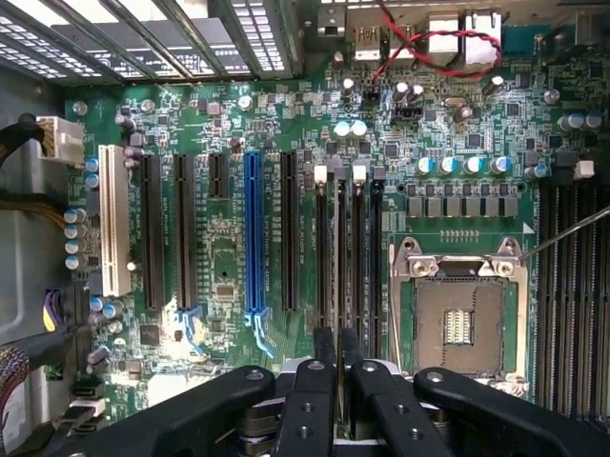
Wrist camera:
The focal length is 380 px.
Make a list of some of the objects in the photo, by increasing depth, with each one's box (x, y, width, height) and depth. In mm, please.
- cylindrical capacitor: [482, 75, 22, 21], 196 mm
- cylindrical capacitor: [558, 113, 27, 18], 196 mm
- cylindrical capacitor: [453, 106, 21, 17], 197 mm
- cylindrical capacitor: [393, 82, 16, 21], 199 mm
- black memory slot: [369, 180, 15, 178], 199 mm
- cylindrical capacitor: [524, 165, 24, 14], 199 mm
- cylindrical capacitor: [490, 156, 21, 18], 200 mm
- cylindrical capacitor: [463, 157, 20, 17], 200 mm
- cylindrical capacitor: [438, 157, 19, 17], 201 mm
- cylindrical capacitor: [416, 157, 18, 18], 202 mm
- cylindrical capacitor: [351, 120, 16, 19], 203 mm
- white expansion slot: [98, 145, 34, 151], 208 mm
- black memory slot: [173, 155, 24, 155], 209 mm
- black memory slot: [140, 155, 25, 155], 211 mm
- black memory slot: [280, 151, 19, 160], 212 mm
- cylindrical capacitor: [64, 209, 23, 15], 215 mm
- cylindrical capacitor: [64, 224, 23, 16], 215 mm
- cylindrical capacitor: [65, 254, 24, 16], 215 mm
- cylindrical capacitor: [65, 239, 22, 15], 216 mm
- cylindrical capacitor: [87, 346, 23, 20], 222 mm

